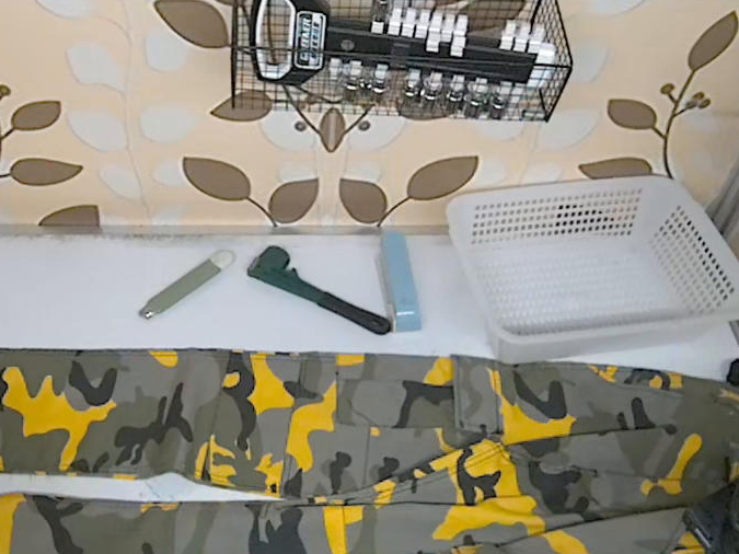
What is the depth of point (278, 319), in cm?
112.5
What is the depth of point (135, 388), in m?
1.06
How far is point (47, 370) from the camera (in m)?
1.07
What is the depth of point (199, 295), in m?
1.16
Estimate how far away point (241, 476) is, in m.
0.97
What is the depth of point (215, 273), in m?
1.17
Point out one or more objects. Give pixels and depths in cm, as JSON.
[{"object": "pale green utility knife", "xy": [184, 285], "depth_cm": 116.4}]
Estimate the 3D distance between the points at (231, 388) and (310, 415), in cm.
11.0
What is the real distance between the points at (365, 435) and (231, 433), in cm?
16.7
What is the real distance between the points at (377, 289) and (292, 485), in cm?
33.2
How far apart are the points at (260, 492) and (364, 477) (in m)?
0.13
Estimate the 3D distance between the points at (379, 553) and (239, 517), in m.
0.16
